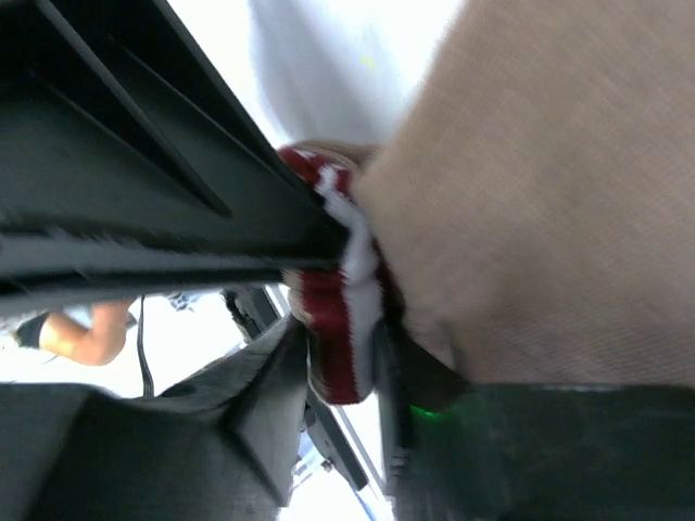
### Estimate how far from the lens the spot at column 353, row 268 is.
11.0 cm.

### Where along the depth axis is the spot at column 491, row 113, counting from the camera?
7.7 cm.

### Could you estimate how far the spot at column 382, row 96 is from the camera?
9.7 cm.

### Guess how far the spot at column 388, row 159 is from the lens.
9.9 cm.

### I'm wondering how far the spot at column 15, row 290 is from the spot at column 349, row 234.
7.1 cm.

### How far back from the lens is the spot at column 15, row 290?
6.8 cm.

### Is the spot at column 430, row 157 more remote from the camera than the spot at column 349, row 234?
No.

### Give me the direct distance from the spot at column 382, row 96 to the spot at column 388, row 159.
1.4 cm.

